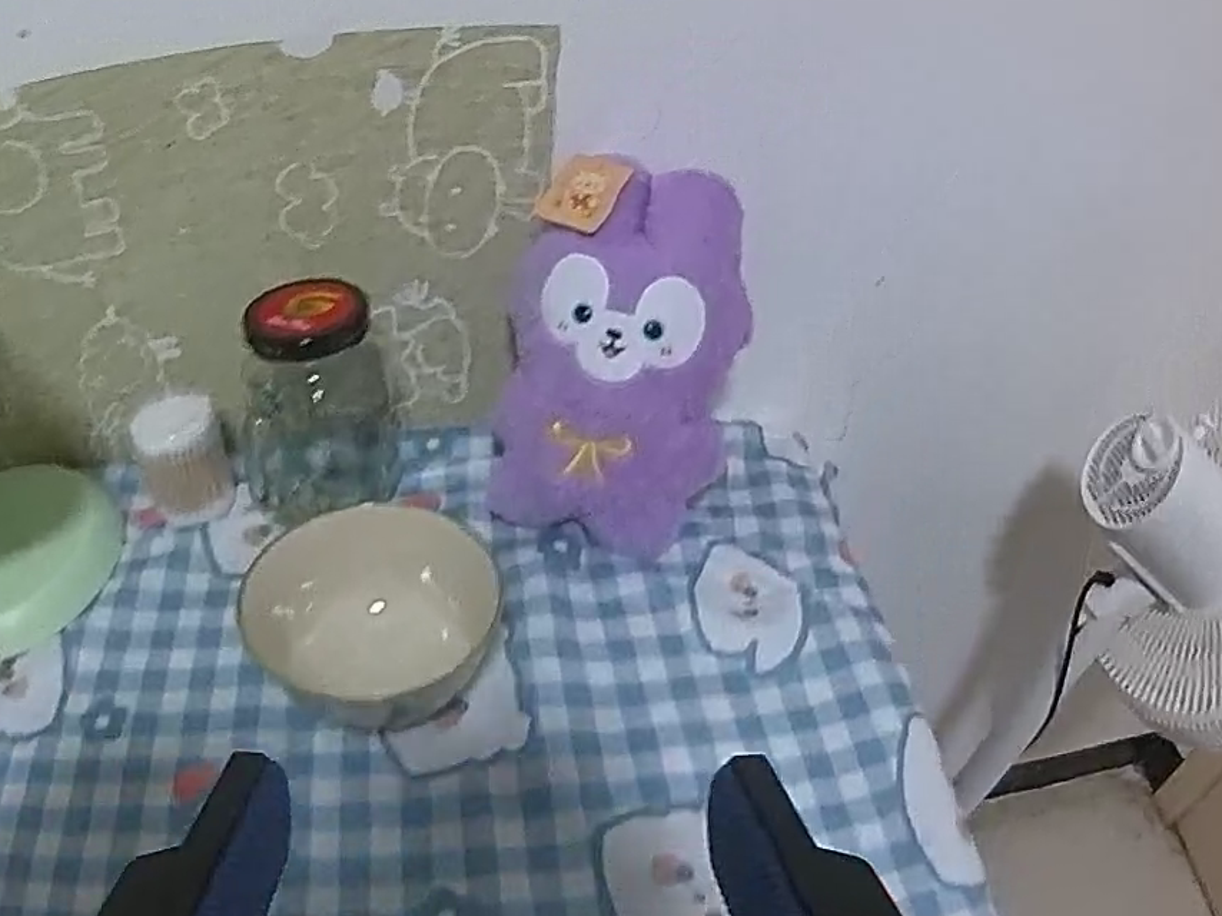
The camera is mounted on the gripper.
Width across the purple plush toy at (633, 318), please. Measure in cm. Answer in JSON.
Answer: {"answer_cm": 12.0}
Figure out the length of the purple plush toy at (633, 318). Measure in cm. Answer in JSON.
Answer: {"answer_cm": 20.6}
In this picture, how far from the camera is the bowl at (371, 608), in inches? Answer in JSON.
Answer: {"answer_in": 17.9}
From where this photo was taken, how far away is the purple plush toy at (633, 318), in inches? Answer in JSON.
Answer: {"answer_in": 18.0}
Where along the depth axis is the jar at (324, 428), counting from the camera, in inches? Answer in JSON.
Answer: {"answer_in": 19.0}
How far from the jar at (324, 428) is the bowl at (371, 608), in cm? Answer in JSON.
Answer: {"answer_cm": 10.7}
